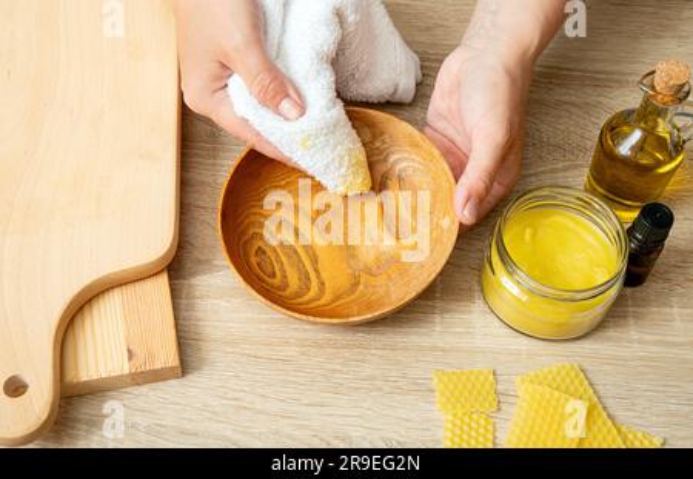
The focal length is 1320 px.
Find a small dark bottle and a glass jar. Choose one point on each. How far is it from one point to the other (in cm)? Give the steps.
Small dark bottle: at (647, 241), depth ≈ 77.8 cm
Glass jar: at (542, 296), depth ≈ 76.5 cm
Difference across the image ≈ 7.1 cm
Depth difference = 77.8 − 76.5 = 1.3 cm
Distance = √(difference across the image² + depth difference²) = √(7.1² + 1.3²) = 7.2 cm
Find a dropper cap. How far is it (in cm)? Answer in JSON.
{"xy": [652, 224], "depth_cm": 76.5}
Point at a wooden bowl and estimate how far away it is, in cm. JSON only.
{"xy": [336, 256], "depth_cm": 81.2}
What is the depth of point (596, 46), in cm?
91.0
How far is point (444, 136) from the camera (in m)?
0.86
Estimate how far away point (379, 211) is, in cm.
82.9
